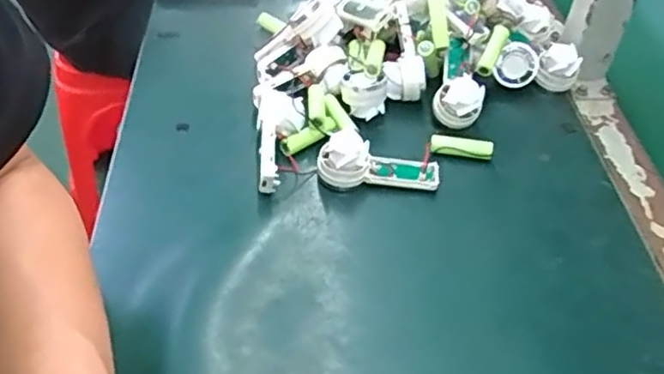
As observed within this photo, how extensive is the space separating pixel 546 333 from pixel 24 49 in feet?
1.21

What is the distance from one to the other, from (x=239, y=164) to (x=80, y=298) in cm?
23.6

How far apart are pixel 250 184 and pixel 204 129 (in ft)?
0.24

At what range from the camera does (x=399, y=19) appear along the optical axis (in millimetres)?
604

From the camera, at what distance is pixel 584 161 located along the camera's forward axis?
553mm

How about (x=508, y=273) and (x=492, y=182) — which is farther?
(x=492, y=182)

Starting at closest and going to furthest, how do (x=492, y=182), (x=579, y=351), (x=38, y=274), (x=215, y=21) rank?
(x=38, y=274), (x=579, y=351), (x=492, y=182), (x=215, y=21)

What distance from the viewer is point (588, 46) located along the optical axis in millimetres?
642

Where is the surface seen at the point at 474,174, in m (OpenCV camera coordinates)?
(0.120, -0.010, 0.538)

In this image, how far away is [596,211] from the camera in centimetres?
51.6

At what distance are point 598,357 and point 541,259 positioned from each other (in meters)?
0.09

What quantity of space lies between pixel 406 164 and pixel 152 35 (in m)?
0.32

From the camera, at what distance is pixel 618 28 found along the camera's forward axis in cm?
61.3

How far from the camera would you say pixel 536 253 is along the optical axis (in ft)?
1.58

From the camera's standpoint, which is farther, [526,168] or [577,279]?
[526,168]

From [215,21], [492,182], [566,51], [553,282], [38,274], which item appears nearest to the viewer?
[38,274]

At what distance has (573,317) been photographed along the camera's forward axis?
0.44 m

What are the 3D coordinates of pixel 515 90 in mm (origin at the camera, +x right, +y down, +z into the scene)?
(178, -94, 622)

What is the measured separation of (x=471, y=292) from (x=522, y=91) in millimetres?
252

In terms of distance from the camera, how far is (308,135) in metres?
0.53

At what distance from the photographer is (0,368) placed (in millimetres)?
276

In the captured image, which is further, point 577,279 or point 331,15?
point 331,15

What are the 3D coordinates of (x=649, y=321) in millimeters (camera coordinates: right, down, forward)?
(216, 91, 434)
